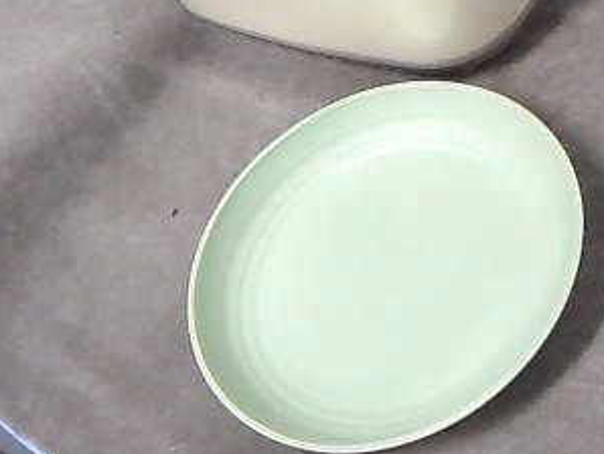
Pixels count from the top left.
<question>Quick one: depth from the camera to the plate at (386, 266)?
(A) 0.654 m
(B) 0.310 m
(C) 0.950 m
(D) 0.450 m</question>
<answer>(D)</answer>
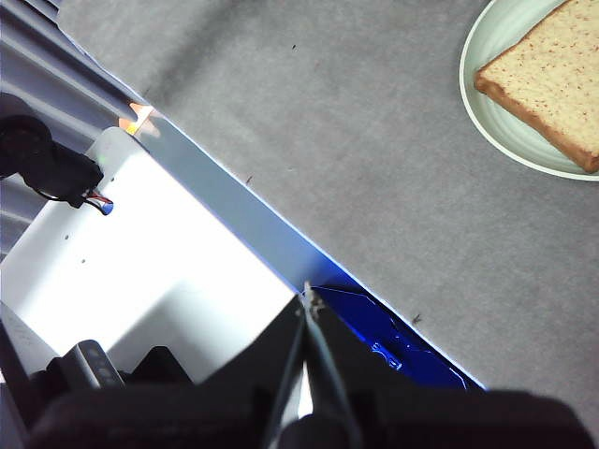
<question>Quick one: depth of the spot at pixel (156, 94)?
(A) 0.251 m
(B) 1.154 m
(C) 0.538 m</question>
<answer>(C)</answer>
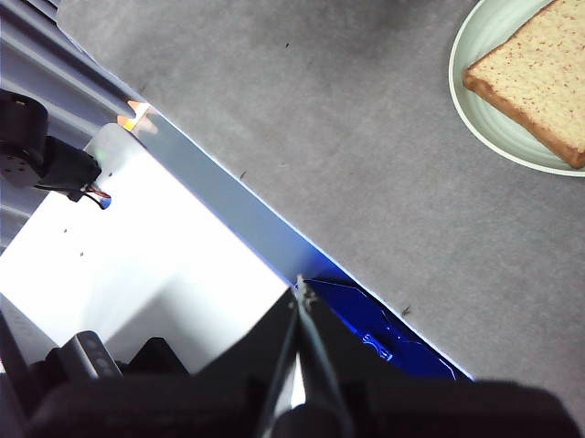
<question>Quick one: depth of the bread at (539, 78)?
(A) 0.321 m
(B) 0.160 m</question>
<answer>(A)</answer>
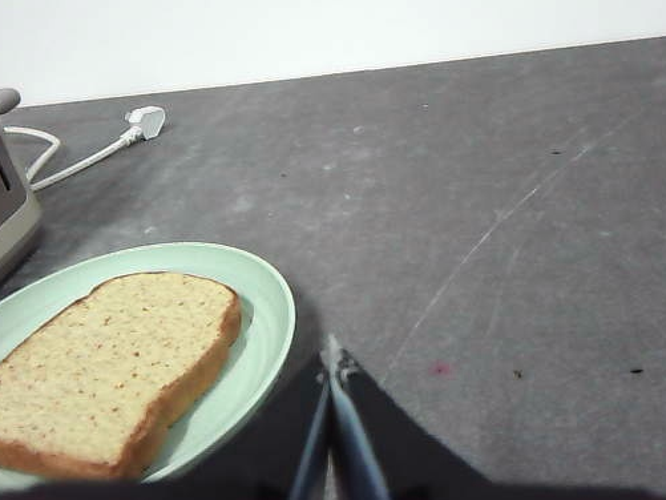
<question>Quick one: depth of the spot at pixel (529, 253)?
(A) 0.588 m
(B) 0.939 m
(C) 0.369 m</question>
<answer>(C)</answer>
